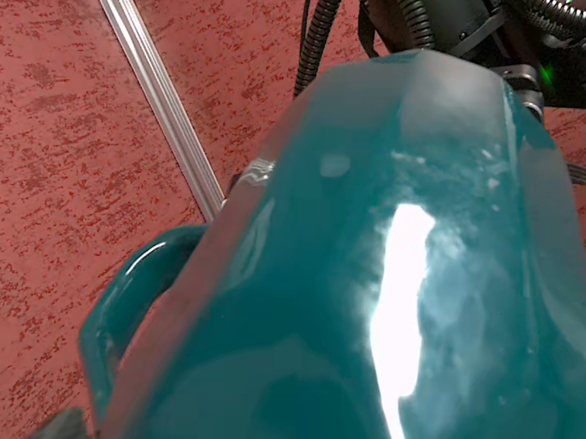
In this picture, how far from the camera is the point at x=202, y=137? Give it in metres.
It's roughly 0.856 metres from the lens.

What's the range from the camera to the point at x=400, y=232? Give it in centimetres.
Depth: 7.7 centimetres.

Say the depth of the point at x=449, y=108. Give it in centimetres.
The depth is 9.9 centimetres.

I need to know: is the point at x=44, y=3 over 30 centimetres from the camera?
yes

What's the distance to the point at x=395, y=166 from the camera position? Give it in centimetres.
Estimated at 8.5 centimetres.

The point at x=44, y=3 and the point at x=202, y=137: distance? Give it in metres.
0.289 metres

